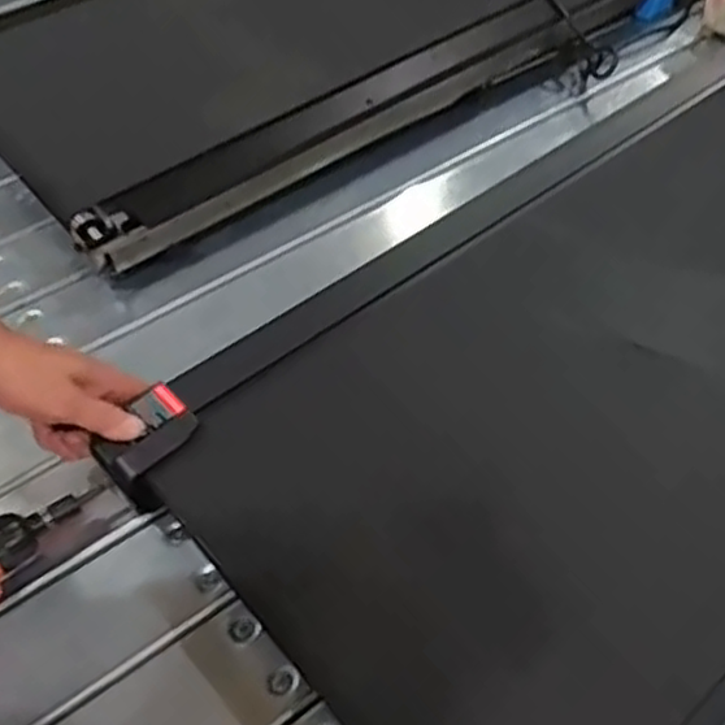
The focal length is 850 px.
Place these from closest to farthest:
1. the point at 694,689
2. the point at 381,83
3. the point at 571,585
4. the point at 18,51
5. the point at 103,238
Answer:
1. the point at 694,689
2. the point at 571,585
3. the point at 103,238
4. the point at 381,83
5. the point at 18,51

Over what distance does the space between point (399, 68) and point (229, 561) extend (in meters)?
0.61

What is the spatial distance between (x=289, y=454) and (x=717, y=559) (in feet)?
1.05

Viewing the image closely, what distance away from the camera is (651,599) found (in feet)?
1.76

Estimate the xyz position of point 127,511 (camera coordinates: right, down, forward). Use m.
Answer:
(-0.185, 0.119, 0.696)

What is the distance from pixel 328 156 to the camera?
3.128ft

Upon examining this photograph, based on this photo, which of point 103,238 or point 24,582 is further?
point 103,238

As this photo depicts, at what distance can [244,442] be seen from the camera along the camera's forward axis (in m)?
0.66

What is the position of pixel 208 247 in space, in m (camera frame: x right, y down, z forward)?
(-0.159, -0.120, 0.907)

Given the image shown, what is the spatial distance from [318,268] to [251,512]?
0.34 meters

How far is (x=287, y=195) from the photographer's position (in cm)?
94.1

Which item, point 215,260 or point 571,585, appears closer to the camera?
point 571,585

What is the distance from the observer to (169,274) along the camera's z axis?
0.89 meters

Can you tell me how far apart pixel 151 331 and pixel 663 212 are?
49.0 centimetres

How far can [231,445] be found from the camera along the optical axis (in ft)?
2.17

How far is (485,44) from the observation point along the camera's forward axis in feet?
3.36

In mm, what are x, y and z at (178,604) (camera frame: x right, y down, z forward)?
(-133, 177, 634)

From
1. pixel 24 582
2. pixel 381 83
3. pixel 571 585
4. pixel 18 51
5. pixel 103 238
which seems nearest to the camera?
pixel 571 585

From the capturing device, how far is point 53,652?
625mm

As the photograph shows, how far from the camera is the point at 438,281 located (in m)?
0.74

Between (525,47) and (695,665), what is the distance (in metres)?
0.82

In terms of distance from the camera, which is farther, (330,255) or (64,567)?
(330,255)

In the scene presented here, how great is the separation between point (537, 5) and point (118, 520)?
81.3cm
